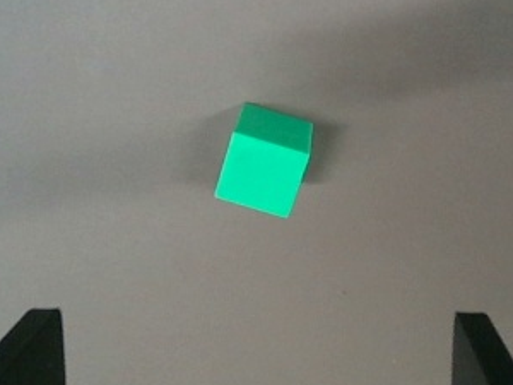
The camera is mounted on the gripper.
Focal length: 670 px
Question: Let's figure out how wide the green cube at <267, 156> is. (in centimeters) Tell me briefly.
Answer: Side to side, the width of the green cube at <267, 156> is about 3 cm.

